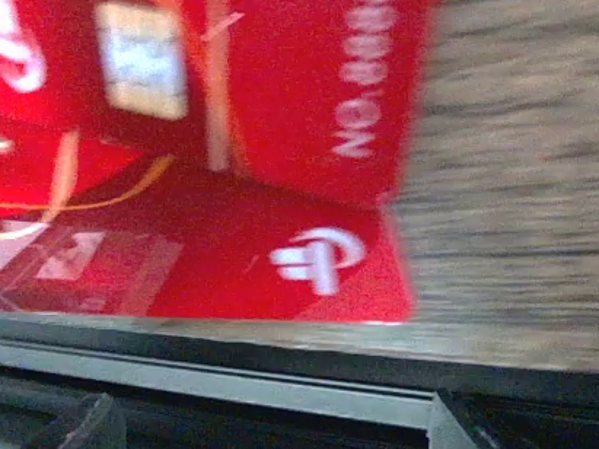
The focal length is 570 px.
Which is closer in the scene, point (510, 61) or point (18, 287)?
point (510, 61)

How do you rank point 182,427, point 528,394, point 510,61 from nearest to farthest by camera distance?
point 510,61 → point 528,394 → point 182,427

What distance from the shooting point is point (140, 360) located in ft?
0.405

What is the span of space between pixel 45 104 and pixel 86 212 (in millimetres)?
16

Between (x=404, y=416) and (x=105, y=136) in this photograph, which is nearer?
(x=105, y=136)

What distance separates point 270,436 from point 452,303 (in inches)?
2.69

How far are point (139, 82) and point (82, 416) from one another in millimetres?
51

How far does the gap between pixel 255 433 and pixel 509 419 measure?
5.1 centimetres

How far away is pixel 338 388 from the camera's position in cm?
10.3

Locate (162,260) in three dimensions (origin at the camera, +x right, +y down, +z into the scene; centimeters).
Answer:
(-1.8, 0.5, 7.4)

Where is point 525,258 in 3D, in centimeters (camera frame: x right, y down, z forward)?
(2.1, 0.3, 5.5)

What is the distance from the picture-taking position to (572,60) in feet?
0.142

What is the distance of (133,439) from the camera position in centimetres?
12.8

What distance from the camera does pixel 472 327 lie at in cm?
6.2

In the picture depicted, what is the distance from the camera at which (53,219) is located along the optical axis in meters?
0.077

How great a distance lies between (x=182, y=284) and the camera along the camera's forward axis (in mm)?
76

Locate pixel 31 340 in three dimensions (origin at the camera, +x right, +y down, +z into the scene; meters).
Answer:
(-0.068, 0.029, 0.140)

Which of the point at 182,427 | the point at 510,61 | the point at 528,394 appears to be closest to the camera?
the point at 510,61

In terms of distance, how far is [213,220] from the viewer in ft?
0.217

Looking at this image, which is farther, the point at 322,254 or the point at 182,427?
the point at 182,427

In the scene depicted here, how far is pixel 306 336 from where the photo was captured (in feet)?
0.239

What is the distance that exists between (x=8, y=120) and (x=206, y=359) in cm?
6.5

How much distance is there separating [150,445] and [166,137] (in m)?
0.089
